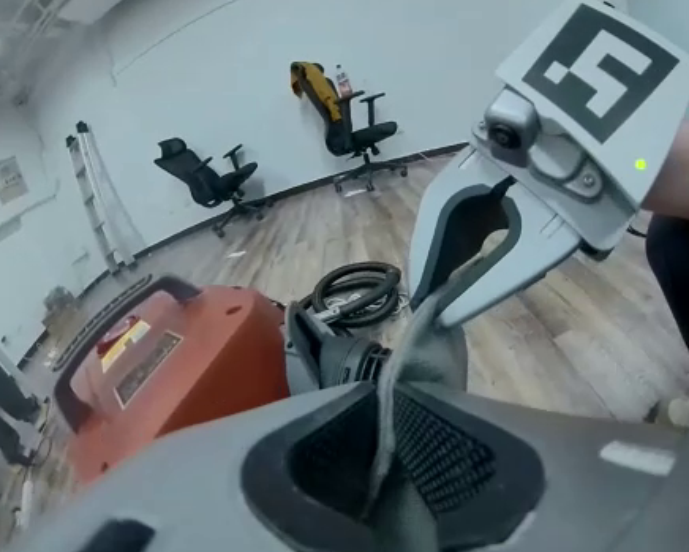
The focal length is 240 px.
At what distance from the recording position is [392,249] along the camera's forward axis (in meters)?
1.123

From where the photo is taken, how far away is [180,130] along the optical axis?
2.329 metres

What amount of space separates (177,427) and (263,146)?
297.5 centimetres

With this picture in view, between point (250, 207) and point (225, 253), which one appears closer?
point (225, 253)

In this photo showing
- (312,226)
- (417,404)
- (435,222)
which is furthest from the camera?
(312,226)

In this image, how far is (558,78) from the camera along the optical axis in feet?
0.217

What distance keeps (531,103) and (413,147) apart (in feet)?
9.279

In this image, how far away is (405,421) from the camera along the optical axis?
0.096 m

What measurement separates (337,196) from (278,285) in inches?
49.83

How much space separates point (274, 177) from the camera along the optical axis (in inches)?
105.85

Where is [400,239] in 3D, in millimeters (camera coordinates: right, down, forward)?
(283, -185, 1178)

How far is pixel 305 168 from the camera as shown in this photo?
2629 millimetres

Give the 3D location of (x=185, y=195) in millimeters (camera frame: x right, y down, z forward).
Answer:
(-2053, -1005, 2740)

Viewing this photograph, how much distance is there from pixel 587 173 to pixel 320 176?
2.859 meters

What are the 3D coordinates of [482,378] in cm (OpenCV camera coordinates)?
(32.6, 25.3, 49.3)

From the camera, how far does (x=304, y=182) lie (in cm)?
272.0

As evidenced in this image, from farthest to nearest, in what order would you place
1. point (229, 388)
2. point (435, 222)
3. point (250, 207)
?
point (250, 207) > point (435, 222) > point (229, 388)

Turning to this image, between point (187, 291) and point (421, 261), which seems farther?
point (187, 291)

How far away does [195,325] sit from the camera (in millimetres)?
162

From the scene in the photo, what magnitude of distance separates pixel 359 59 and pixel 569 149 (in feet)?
9.419

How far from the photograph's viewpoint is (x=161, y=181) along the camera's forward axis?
103.38 inches

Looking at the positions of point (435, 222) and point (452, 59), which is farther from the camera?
point (452, 59)

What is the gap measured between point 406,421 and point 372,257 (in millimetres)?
1043
